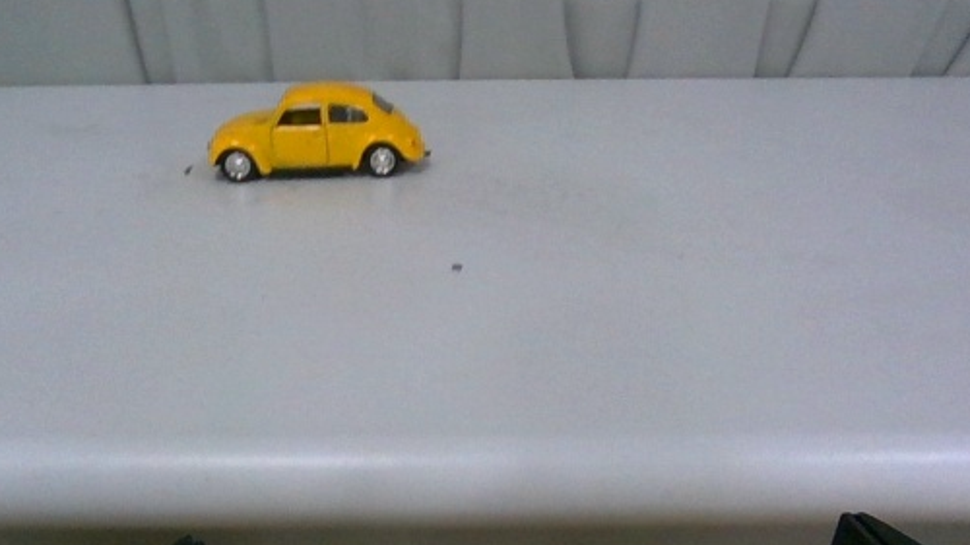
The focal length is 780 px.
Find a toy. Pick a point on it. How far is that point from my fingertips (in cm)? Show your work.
Where the fingertips would meet: pixel (486, 541), depth ≈ 10.0 cm
Toy: pixel (328, 125), depth ≈ 42.9 cm
Ahead = object depth - fingertip depth = 42.9 - 10.0 = 32.9 cm
Right of the fingertips ≈ -6.2 cm
Down from the fingertips ≈ -15.8 cm
Straight-line distance = √(ahead² + right² + down²) = √(32.9² + (-6.2)² + (-15.8)²) = 37.0 cm
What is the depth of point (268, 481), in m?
0.24
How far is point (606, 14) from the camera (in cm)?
54.9
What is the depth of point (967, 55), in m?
0.57
